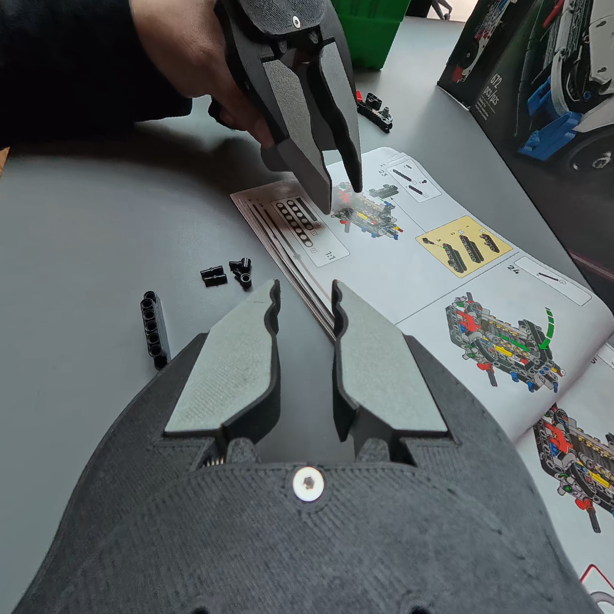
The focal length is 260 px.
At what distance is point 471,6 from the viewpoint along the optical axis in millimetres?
2370

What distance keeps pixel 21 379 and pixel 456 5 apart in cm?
411.8

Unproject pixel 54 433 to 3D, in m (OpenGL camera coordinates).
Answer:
(-0.134, -0.067, -0.136)

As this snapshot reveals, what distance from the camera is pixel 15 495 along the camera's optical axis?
0.124 m

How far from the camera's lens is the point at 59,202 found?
7.93 inches

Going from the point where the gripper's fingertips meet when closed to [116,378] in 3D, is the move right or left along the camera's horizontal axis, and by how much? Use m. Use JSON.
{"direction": "left", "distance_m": 0.112}

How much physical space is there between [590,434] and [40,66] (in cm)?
45.5

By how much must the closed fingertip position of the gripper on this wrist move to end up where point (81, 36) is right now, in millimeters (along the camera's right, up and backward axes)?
(-156, 173, -26)

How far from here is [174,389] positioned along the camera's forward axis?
0.073 m

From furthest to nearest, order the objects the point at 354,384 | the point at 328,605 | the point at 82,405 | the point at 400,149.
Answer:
the point at 400,149
the point at 82,405
the point at 354,384
the point at 328,605

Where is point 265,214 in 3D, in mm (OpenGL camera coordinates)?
(-36, 80, -223)

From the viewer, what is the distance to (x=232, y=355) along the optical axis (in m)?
0.085

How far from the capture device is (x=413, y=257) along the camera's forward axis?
218 millimetres

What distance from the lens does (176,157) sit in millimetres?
241

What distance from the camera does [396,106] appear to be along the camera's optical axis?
338 millimetres

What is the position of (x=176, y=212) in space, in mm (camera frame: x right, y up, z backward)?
(-107, 77, -212)

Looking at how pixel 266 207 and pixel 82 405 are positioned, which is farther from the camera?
pixel 266 207

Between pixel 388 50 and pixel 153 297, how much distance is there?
44.4 centimetres

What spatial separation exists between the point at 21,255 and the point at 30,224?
28 millimetres

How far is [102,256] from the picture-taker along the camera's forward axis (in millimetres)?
186

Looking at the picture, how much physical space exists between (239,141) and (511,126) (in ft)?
1.029

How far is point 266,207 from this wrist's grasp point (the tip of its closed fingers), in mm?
110

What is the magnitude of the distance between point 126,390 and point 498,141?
457mm

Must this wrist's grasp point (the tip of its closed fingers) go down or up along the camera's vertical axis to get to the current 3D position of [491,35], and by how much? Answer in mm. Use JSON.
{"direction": "up", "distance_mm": 310}

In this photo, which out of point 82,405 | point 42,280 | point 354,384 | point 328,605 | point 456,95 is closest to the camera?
point 328,605

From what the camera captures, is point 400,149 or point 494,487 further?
point 400,149
